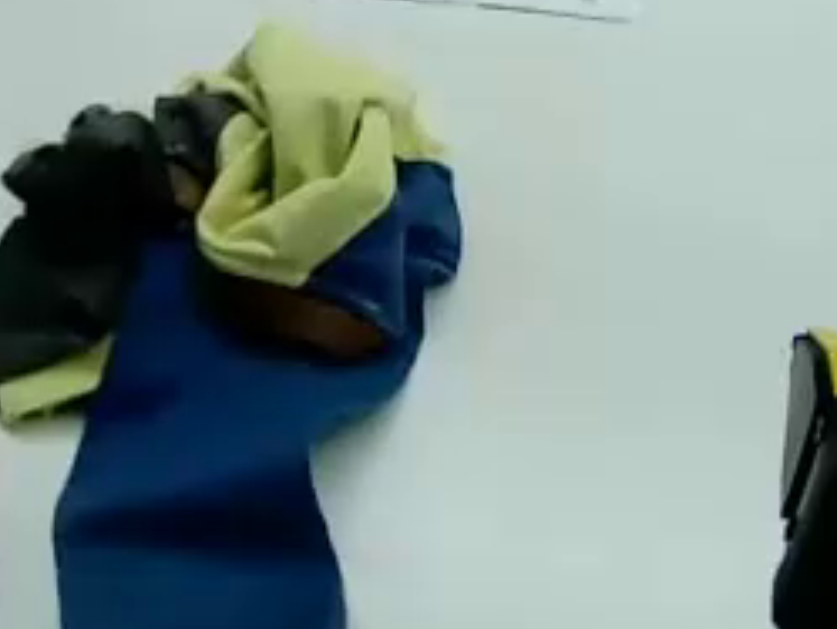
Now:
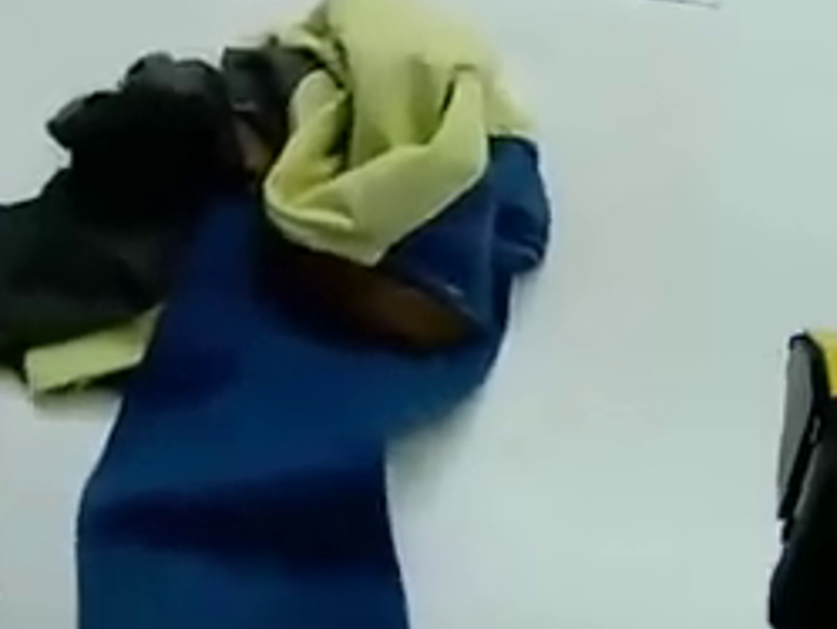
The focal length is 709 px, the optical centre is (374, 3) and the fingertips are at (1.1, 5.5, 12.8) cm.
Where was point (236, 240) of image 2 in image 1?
[175, 272]
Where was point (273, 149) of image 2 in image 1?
[203, 187]
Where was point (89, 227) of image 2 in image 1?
[44, 268]
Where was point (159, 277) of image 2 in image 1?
[109, 310]
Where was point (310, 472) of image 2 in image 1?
[251, 474]
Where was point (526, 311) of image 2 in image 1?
[441, 321]
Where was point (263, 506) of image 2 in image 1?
[212, 505]
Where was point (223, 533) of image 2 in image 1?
[179, 532]
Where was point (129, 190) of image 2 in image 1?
[78, 233]
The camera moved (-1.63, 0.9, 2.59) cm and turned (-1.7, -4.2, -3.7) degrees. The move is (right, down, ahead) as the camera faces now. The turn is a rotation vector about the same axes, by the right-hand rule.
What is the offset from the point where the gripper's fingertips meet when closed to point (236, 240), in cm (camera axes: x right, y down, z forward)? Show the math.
Same point in image 1: (175, 272)
Lens distortion: too large to triangulate
Depth by eye ≈ 23.5 cm
Right of the camera ≈ -4.8 cm
Down from the camera ≈ 8.3 cm
Offset = (right, down, depth) - fingertips = (-4.8, 8.3, 23.5) - (1.1, 5.5, 12.8) = (-5.9, 2.8, 10.7) cm
Between the fingers? no
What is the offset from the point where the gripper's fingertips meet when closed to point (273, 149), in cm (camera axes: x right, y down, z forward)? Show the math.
Same point in image 1: (203, 187)
Lens distortion: too large to triangulate
Depth by eye ≈ 26.6 cm
Right of the camera = (x - centre x) × depth / focal length = (273 - 374) × 26.6 / 709 = -3.8 cm
Down from the camera = (y - centre y) × depth / focal length = (149 - 3) × 26.6 / 709 = 5.5 cm
Offset = (right, down, depth) - fingertips = (-3.8, 5.5, 26.6) - (1.1, 5.5, 12.8) = (-4.9, 0.0, 13.8) cm
Between the fingers? no
